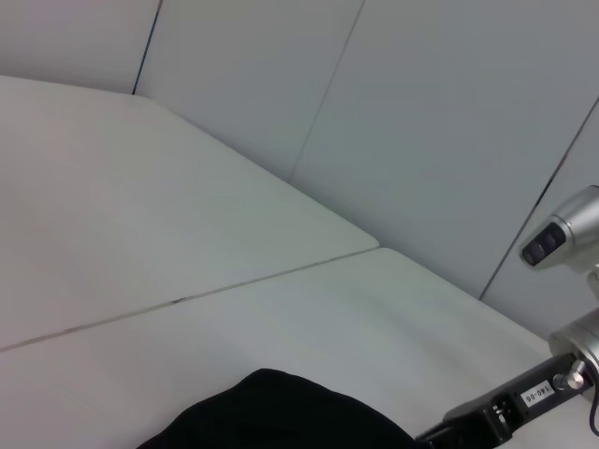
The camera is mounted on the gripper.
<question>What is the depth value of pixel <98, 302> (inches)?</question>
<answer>18.7 inches</answer>
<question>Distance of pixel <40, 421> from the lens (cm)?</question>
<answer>34.3 centimeters</answer>
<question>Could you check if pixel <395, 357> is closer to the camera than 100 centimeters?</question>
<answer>yep</answer>
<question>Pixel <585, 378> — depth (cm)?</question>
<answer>42.9 centimeters</answer>
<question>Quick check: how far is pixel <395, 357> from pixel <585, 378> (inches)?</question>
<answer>7.8 inches</answer>
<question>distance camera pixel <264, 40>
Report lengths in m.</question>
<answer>1.019 meters</answer>
